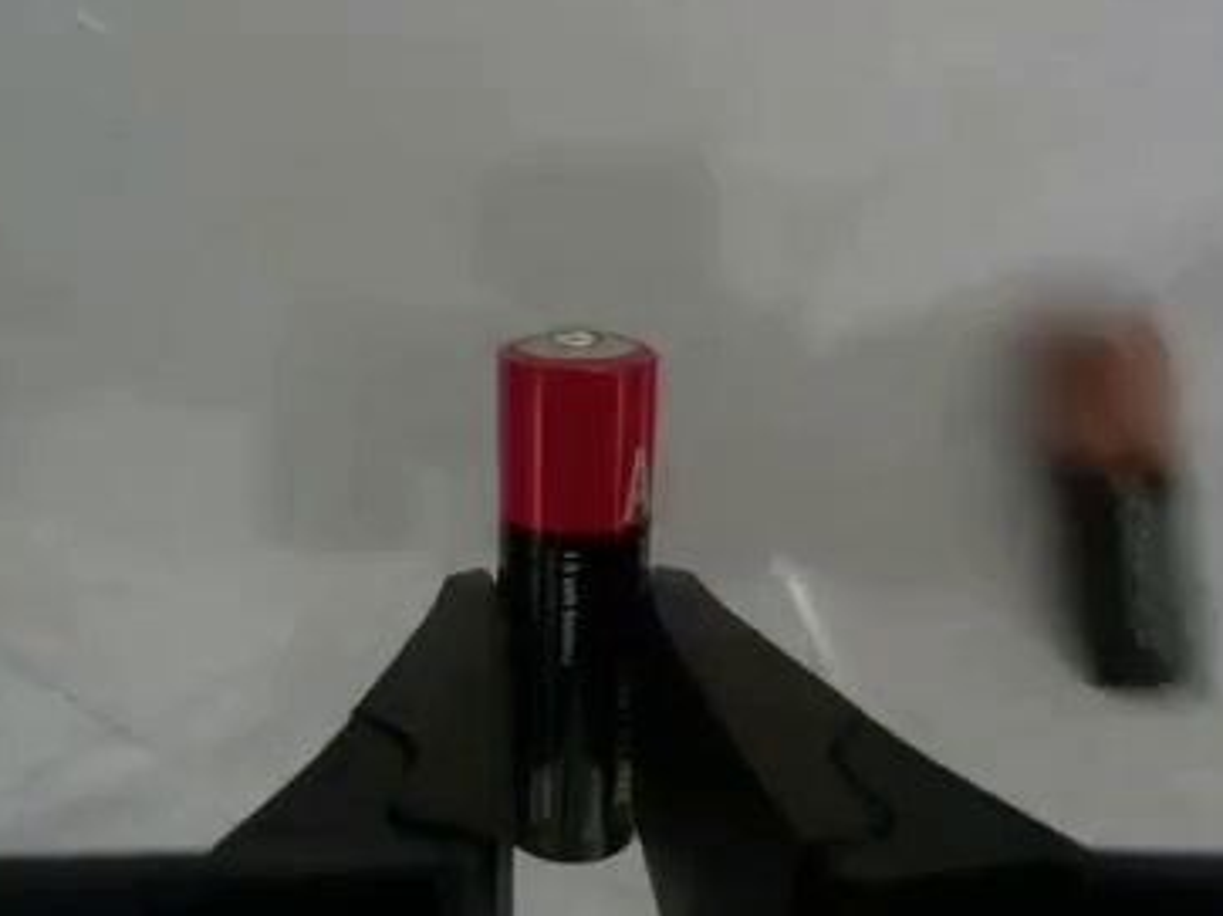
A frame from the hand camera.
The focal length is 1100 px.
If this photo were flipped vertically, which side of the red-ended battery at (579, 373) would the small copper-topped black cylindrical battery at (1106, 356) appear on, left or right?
right

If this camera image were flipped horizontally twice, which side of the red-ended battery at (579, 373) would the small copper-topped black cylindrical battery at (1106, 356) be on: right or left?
right

